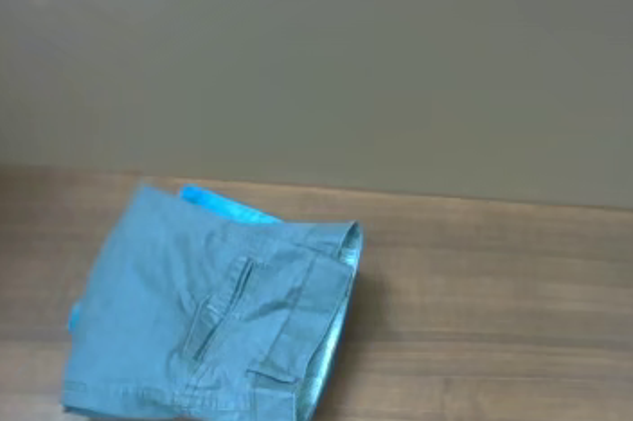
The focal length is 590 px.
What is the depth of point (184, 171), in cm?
78.2
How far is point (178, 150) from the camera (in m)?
0.750
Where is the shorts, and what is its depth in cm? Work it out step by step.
Position in the image: (204, 326)
Edges: (85, 291), (337, 343)
Span in pixels = sqrt((337 - 85)^2 + (343 - 291)^2) = 257 px
True span: about 24.8 cm
Distance = focal length * true span / span in pixels = 590 * 24.8 / 257 = 56.9 cm
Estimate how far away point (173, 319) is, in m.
0.546
